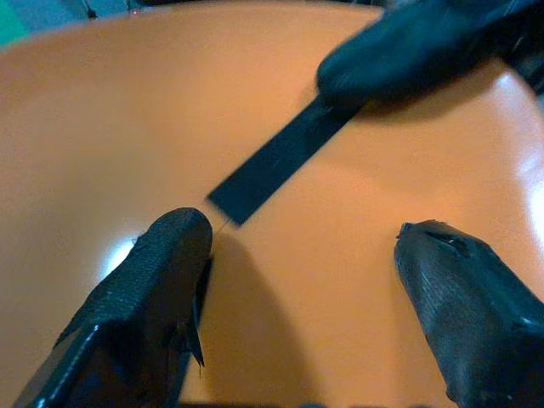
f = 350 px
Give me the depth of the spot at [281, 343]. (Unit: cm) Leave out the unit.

10

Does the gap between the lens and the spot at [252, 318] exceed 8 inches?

nope

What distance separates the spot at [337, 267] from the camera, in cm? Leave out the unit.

11

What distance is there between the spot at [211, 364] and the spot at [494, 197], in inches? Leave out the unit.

4

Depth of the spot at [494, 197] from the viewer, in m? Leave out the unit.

0.12

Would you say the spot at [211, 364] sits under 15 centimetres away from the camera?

yep

